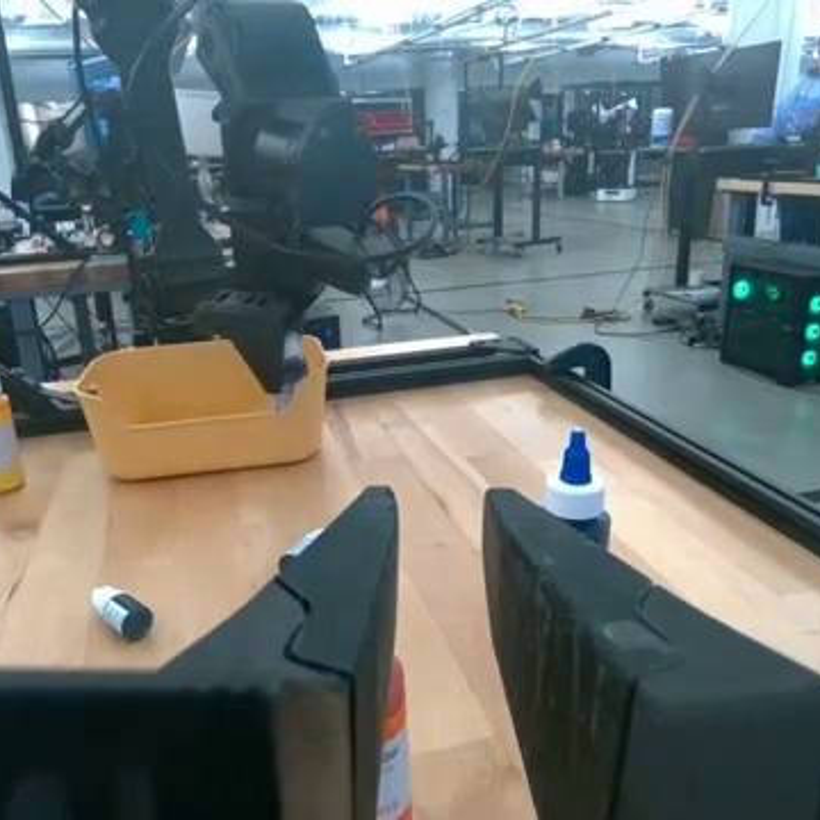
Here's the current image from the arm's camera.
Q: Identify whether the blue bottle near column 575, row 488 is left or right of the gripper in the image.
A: right
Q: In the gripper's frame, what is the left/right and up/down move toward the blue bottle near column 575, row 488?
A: right 8.3 centimeters and down 10.4 centimeters
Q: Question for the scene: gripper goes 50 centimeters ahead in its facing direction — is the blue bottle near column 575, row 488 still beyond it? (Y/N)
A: N
